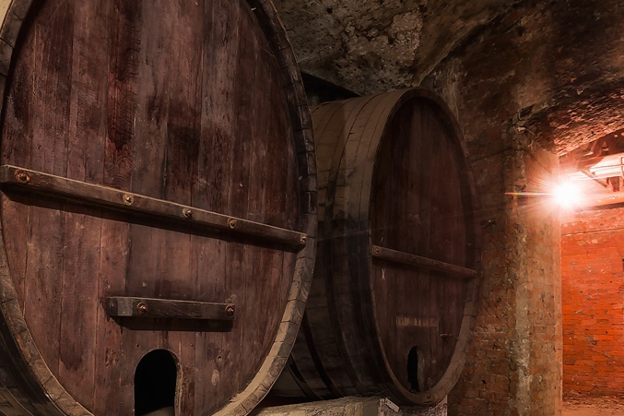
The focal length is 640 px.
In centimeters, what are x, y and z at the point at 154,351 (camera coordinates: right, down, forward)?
(-63, 58, 263)

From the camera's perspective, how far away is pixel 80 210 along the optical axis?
208 centimetres

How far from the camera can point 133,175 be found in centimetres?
225

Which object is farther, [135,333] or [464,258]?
[464,258]

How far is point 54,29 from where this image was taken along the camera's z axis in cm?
204

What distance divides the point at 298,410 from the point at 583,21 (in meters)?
3.54

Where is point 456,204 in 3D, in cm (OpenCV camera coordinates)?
(98, -3, 432)

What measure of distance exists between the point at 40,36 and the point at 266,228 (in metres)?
1.16

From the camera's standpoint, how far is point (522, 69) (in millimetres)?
5010

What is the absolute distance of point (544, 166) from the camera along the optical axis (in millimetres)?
5427

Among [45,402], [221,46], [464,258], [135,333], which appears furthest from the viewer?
[464,258]

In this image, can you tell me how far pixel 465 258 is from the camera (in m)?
4.40

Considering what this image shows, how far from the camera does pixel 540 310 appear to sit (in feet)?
16.7

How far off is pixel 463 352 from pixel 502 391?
94cm

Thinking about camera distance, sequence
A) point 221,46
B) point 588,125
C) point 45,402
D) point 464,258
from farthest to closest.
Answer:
point 588,125, point 464,258, point 221,46, point 45,402

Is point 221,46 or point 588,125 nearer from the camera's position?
point 221,46

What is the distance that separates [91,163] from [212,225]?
1.77 feet

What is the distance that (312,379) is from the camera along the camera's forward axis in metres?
3.43

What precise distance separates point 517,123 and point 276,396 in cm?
285

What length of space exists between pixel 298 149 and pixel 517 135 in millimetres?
2653

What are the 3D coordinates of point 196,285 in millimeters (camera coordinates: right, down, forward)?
(-436, 293, 2455)

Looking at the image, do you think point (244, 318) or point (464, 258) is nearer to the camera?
point (244, 318)

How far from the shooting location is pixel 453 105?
5.48 m
